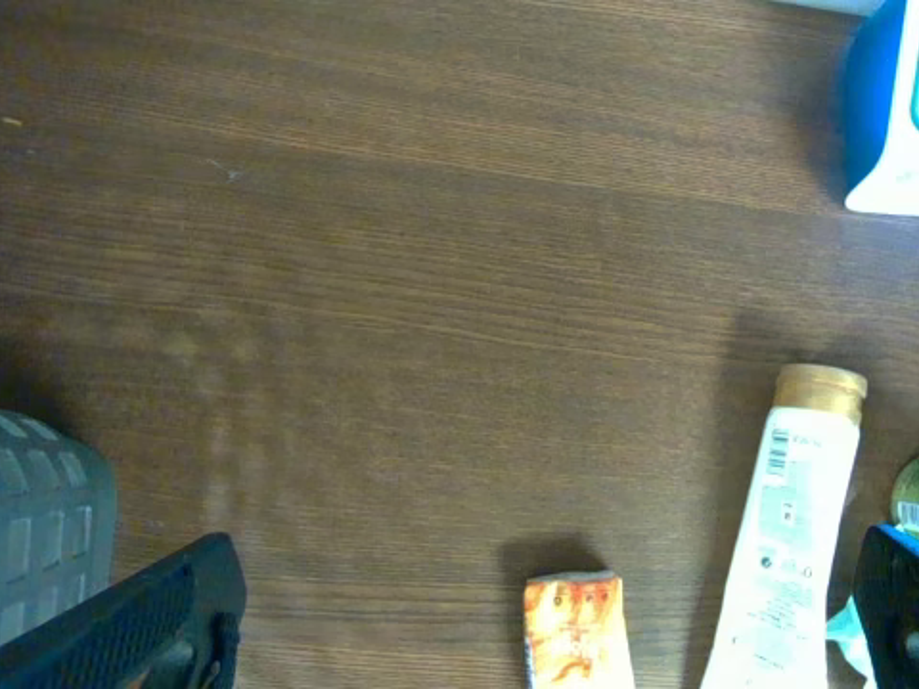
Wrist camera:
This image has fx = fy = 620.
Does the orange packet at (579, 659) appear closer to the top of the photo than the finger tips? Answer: no
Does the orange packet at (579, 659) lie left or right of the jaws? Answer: right
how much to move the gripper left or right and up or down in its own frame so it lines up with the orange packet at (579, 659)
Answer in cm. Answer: right by 1.4; down by 22.0
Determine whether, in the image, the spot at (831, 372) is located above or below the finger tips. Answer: above
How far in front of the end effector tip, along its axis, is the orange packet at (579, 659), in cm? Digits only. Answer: 15.0
